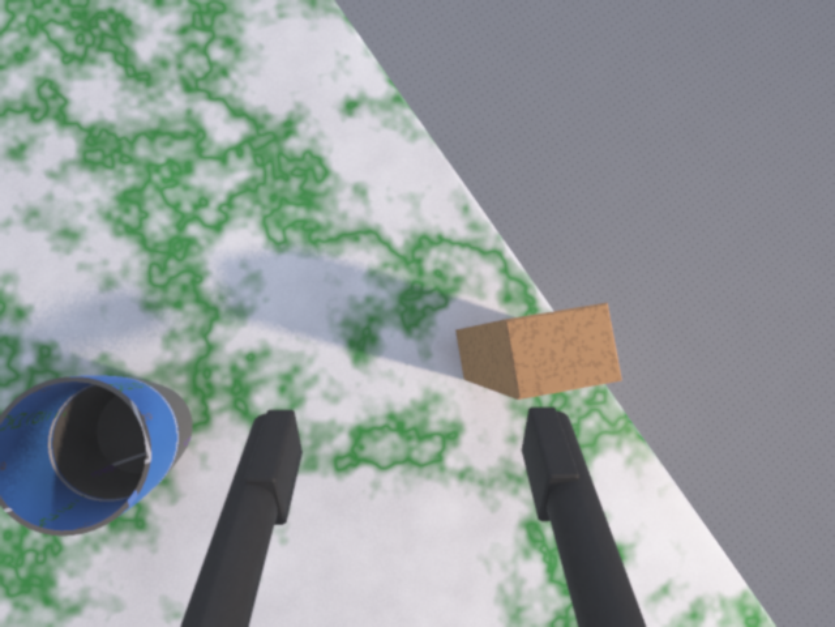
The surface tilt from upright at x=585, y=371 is 90°.
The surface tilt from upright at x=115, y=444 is 90°.
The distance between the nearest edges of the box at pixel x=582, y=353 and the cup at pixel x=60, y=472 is 0.119 metres.
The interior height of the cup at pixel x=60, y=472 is 0.051 metres.
